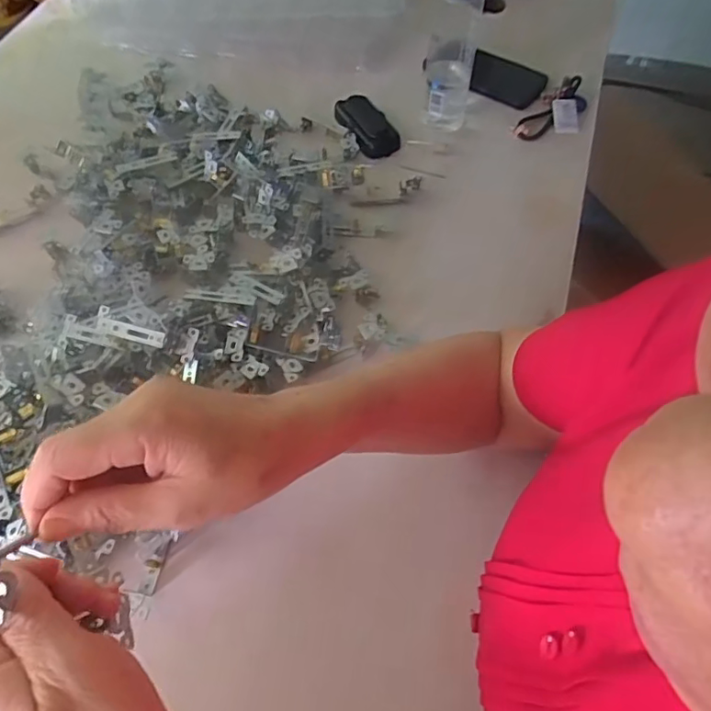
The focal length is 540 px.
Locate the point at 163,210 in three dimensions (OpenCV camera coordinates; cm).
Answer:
(-22.7, -17.1, 63.9)

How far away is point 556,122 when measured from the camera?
0.717 metres

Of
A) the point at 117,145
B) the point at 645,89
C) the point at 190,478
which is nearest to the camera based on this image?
the point at 190,478

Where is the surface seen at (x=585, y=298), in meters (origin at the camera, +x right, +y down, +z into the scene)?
(0.441, -0.110, 1.037)

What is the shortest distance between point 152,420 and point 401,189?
1.557ft

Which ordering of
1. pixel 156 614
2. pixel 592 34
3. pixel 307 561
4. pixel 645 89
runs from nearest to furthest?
pixel 156 614
pixel 307 561
pixel 592 34
pixel 645 89

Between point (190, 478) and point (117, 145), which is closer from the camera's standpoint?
point (190, 478)

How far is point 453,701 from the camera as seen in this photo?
418mm

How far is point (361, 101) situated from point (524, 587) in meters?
0.651

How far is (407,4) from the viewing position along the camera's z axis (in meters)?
0.866

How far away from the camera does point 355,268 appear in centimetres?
59.2

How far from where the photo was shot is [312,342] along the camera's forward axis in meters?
0.538

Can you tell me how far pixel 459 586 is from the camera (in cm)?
45.6

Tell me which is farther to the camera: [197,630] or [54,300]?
[54,300]

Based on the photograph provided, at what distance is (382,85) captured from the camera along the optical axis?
2.742 feet

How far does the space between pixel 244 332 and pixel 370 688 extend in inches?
12.68

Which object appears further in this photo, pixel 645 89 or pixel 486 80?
pixel 645 89

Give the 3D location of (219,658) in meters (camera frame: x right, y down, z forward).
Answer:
(-0.104, 0.232, 0.415)

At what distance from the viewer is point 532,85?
75.2cm

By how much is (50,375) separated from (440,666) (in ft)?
1.349

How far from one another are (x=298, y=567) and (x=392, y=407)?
189 millimetres

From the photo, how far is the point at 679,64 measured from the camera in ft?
6.515

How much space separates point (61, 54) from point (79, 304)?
0.453 m
